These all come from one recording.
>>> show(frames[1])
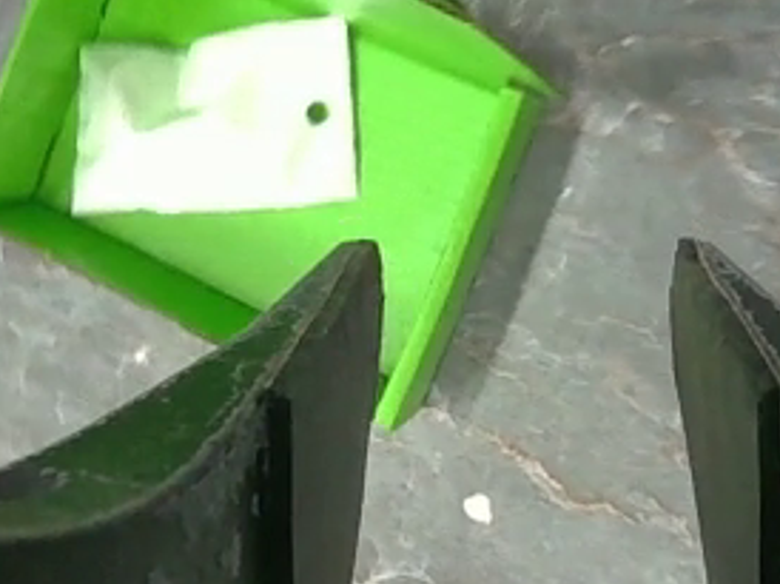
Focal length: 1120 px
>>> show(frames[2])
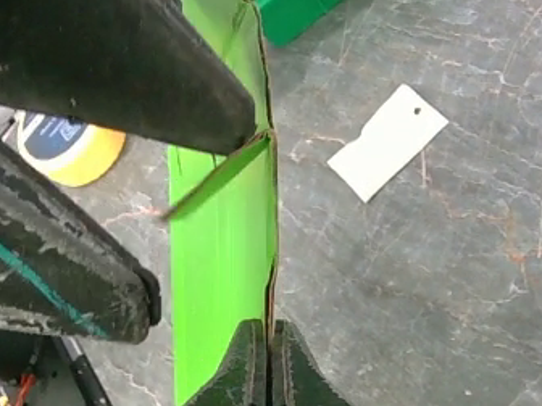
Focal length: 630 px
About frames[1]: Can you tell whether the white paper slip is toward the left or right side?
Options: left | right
left
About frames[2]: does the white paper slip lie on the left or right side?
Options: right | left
right
